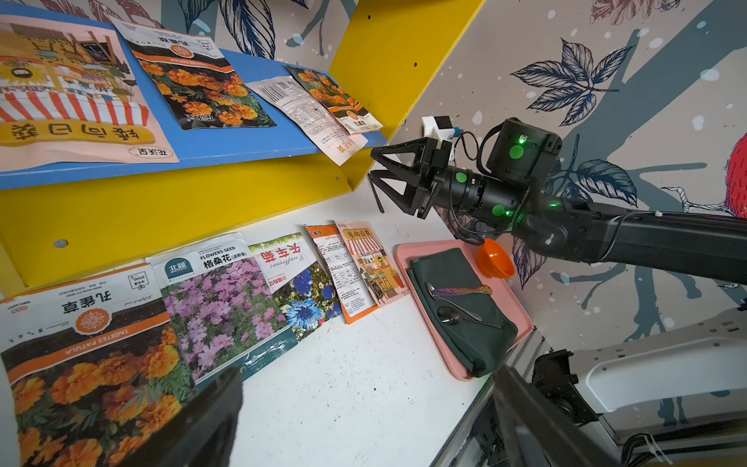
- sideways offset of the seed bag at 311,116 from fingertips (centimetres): 9 to the left
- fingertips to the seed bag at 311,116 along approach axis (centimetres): 37
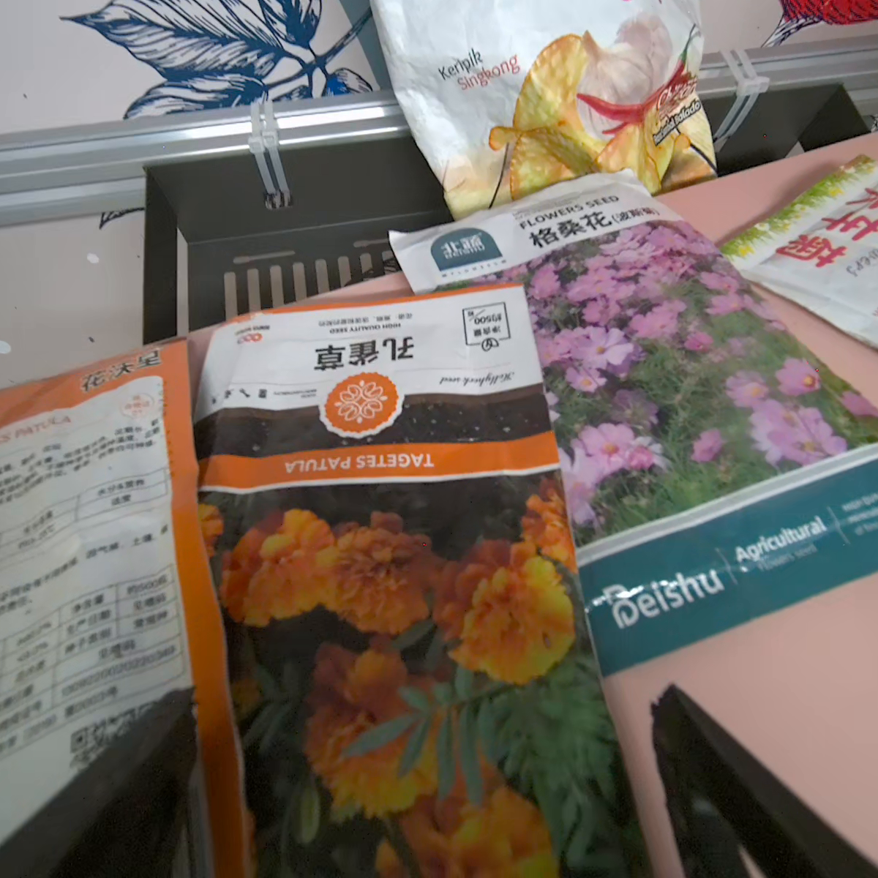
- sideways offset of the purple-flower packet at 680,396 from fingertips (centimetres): 7 to the right
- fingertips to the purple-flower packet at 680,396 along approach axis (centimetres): 7
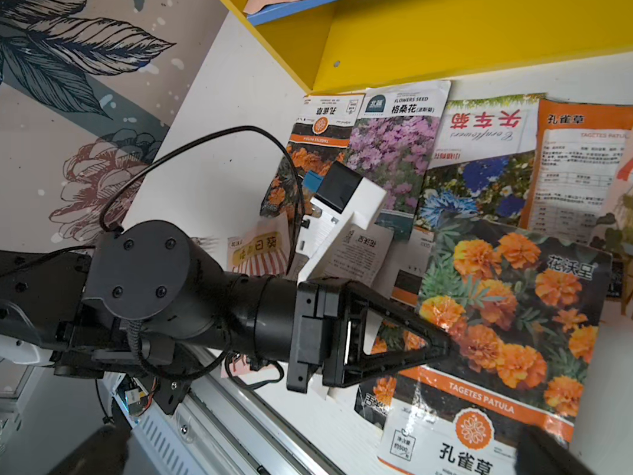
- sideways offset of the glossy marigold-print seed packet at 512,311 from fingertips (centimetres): 13 to the right
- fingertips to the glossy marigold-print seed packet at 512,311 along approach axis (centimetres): 15
